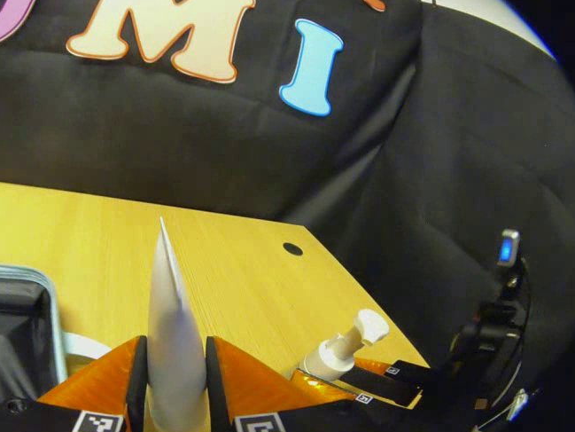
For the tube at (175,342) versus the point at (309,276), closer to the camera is the tube at (175,342).
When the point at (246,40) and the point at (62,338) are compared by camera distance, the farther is the point at (246,40).
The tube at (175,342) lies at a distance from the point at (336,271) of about 629 millimetres.
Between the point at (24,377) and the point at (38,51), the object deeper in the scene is the point at (38,51).
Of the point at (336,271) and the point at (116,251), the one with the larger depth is the point at (336,271).
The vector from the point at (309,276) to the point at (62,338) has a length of 504 millimetres.
